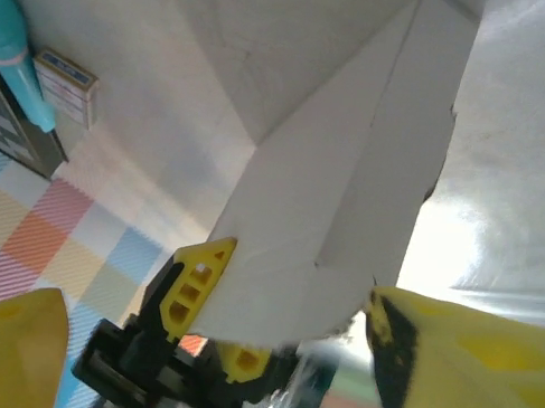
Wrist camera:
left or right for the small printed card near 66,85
Left!

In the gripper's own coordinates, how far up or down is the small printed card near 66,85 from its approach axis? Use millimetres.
Move the gripper 58 millimetres down.

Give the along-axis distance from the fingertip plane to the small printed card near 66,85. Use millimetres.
322 millimetres along the approach axis.

